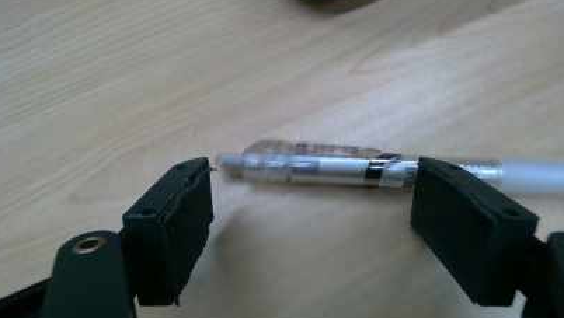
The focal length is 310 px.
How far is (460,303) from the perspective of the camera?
0.093 m

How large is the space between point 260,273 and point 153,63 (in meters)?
0.115

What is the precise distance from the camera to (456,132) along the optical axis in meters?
0.119

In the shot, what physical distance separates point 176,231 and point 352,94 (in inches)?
3.71

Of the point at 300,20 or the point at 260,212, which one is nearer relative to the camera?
the point at 260,212

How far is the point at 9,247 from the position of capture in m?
0.115

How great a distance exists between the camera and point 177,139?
13.0cm

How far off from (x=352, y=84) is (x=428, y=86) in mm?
32

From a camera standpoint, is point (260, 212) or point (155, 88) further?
point (155, 88)

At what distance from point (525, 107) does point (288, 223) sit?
106 mm

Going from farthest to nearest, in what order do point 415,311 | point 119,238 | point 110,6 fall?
point 110,6 → point 415,311 → point 119,238

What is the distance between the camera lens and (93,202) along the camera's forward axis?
4.73 inches

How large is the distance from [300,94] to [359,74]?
28 mm

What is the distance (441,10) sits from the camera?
0.150 m

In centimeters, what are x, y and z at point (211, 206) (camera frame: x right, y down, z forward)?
(-2.3, 1.5, 9.8)

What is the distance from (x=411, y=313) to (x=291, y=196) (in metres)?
0.054

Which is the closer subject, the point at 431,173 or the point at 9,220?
the point at 431,173

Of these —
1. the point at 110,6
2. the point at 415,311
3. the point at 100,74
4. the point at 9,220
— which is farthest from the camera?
the point at 110,6

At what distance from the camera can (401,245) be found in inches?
4.00

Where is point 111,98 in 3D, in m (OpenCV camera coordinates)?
(-0.081, -0.029, 0.144)

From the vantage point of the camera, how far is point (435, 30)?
0.474 feet

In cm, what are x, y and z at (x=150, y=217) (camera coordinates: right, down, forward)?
(-2.7, 1.2, 6.4)

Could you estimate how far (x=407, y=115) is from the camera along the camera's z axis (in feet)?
0.409
